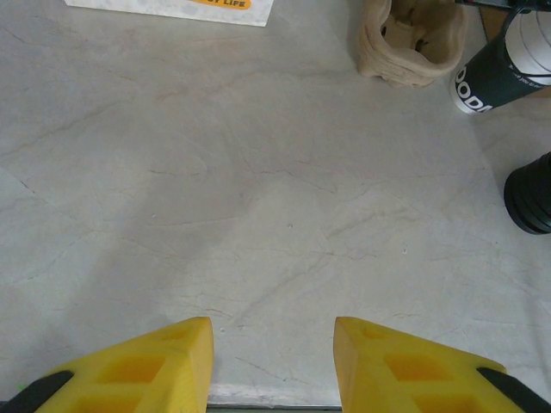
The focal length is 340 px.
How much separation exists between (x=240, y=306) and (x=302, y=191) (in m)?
0.14

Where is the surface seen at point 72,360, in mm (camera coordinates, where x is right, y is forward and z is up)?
(-173, 293, -134)

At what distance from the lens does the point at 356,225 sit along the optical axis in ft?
1.23

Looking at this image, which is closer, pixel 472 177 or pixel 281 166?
pixel 281 166

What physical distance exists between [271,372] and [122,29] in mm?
385

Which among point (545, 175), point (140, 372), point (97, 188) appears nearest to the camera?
point (140, 372)

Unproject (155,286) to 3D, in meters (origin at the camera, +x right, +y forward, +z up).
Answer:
(-0.109, 0.318, -0.074)

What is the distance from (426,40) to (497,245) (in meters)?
0.26

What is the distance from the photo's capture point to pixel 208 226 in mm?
339

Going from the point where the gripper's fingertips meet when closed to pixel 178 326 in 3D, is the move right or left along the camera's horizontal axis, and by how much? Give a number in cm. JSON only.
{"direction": "left", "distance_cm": 2.4}

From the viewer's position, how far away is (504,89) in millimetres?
370

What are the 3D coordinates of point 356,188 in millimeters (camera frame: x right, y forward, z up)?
(97, 382, 21)

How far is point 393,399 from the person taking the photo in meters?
0.06

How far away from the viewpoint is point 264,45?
0.39 meters

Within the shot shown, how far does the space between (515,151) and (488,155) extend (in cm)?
4.4

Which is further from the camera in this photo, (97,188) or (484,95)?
(484,95)

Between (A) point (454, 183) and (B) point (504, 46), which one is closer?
(B) point (504, 46)

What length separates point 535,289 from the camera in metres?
0.41

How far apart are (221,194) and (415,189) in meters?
0.23

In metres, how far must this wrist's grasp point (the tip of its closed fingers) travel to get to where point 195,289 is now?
0.25

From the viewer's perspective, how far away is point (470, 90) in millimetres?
404

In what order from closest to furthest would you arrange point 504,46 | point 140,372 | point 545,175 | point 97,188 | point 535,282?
1. point 140,372
2. point 97,188
3. point 504,46
4. point 545,175
5. point 535,282

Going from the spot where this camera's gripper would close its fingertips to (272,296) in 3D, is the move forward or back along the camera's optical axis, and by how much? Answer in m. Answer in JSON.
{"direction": "forward", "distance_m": 0.248}

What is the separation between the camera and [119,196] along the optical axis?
32.5cm

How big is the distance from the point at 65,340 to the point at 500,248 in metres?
0.48

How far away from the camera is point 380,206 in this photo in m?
0.39

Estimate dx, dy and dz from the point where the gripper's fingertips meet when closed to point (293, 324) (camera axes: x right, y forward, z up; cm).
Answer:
(2.2, 24.7, -8.3)
